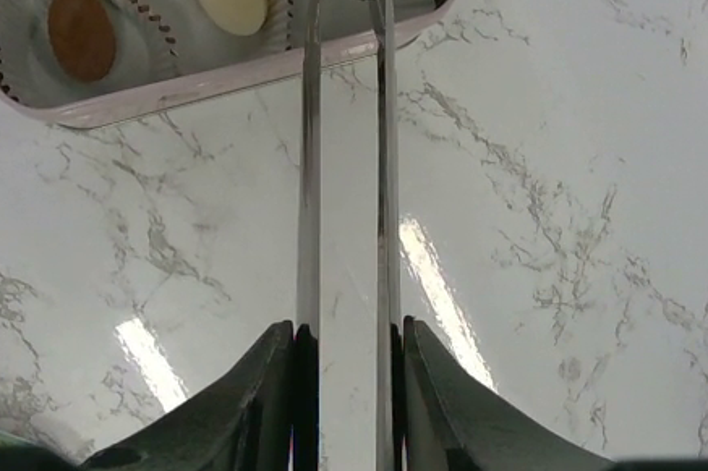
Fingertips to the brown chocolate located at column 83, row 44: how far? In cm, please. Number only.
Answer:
18
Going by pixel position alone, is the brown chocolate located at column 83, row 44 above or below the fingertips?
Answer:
above
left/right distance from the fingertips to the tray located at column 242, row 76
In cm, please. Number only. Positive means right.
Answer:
-4
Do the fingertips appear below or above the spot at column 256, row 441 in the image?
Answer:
above
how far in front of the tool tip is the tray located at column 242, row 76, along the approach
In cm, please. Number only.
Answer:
14
